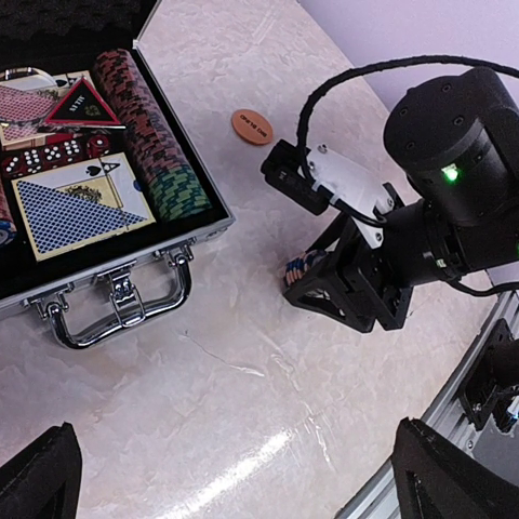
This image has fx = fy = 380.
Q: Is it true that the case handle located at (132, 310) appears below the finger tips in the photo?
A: No.
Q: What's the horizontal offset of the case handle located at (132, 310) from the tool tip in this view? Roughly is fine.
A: Left 7 cm.
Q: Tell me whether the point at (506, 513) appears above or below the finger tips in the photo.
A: Below.
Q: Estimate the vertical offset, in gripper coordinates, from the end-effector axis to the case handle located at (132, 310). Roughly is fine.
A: Down 5 cm.
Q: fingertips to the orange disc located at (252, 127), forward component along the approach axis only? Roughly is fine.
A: 35 cm.
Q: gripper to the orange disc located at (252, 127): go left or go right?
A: Right.
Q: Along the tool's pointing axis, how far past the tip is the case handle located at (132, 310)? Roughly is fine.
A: 15 cm.
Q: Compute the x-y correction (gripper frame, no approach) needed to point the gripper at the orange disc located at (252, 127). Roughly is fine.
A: Right 2 cm / up 4 cm.
